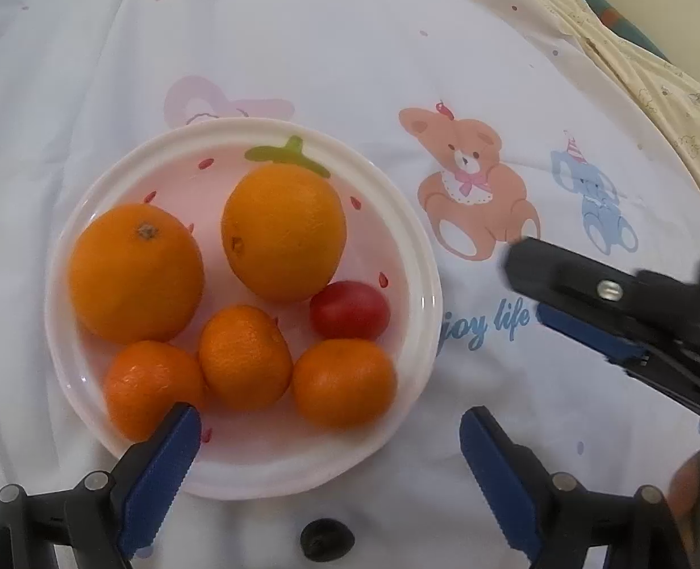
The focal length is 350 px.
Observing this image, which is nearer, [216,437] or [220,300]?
[216,437]

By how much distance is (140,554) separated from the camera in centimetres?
10.3

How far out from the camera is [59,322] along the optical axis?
0.119 m

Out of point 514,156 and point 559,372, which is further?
point 514,156

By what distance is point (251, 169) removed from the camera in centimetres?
19.2

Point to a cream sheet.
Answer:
(667,78)

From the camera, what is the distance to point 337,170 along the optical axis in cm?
19.8

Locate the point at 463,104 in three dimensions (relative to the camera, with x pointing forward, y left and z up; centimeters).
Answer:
(26.7, -10.0, 15.8)

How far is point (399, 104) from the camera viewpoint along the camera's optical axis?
0.794 ft

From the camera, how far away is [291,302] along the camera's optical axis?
158 millimetres

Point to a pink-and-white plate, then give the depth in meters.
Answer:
(417, 266), 0.186 meters

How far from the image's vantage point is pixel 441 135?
24.2 cm

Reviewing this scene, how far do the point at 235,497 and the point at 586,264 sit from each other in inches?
5.86

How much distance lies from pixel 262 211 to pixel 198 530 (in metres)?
0.147

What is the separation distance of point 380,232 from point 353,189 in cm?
3.0

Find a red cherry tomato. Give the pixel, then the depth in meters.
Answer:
(350, 309), 0.160 meters

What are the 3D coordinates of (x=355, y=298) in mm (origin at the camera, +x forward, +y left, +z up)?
(163, -3, -7)

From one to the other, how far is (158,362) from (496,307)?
184mm

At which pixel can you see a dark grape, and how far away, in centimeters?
(327, 539), 12.6 centimeters

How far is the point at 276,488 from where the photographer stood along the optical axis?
122mm

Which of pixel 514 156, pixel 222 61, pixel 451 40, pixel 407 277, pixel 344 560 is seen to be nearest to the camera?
pixel 344 560
